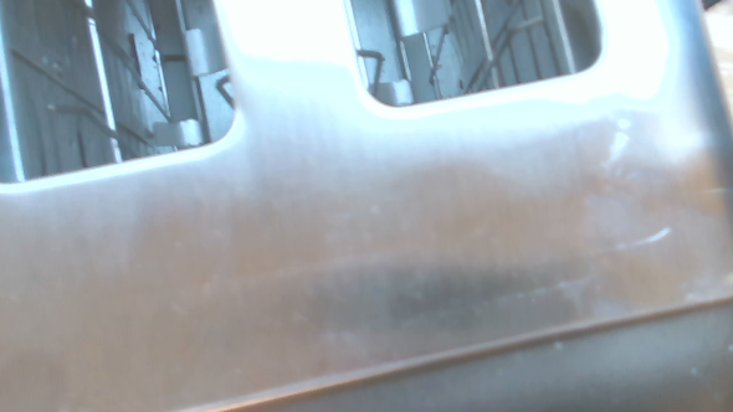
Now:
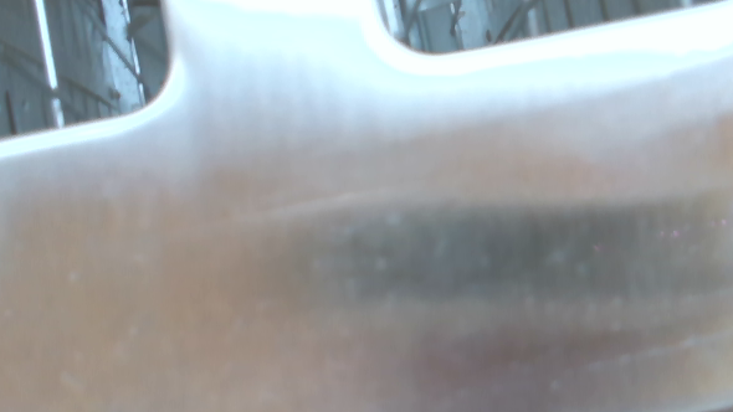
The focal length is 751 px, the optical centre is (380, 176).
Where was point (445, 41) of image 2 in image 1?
[425, 87]
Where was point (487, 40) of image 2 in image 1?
[459, 88]
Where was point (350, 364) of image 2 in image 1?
[349, 299]
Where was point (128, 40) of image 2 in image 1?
[160, 89]
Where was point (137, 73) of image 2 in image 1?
[168, 116]
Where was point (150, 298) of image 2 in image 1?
[225, 258]
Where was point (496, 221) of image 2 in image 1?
[439, 210]
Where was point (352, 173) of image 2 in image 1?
[349, 180]
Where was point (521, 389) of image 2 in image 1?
[455, 314]
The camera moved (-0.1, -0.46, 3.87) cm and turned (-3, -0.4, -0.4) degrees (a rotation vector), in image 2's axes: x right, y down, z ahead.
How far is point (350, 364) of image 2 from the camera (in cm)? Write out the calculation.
Match in image 1: (349, 299)
Lens distortion: small
Without the rotation = (349, 299) rotated by (3, 0.4, 0.4) degrees = (354, 259)
Shift in y = 259 − 364 = -105 px
Pixels from centre = 259 − 176 = 83 px
Depth = (focal length × move down − pixels from centre × move ahead) / shift = (751 × (-0.46) − 83 × 3.87) / (-105) = (-345.46 − 321.21) / (-105) = -666.67 / (-105) = 6.3 cm
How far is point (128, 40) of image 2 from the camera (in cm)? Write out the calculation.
Match in image 1: (160, 89)
Lens distortion: small
Without the rotation = (160, 89) rotated by (3, 0.4, 0.4) degrees = (165, 48)
Shift in x = 165 − 128 = 37 px
Pixels from centre = 165 − 380 = -215 px
Depth = (focal length × move right − pixels from centre × move ahead) / shift = (751 × (-0.1) − (-215) × 3.87) / 37 = (-75.1 − (-832.05)) / 37 = 756.95 / 37 = 20.5 cm
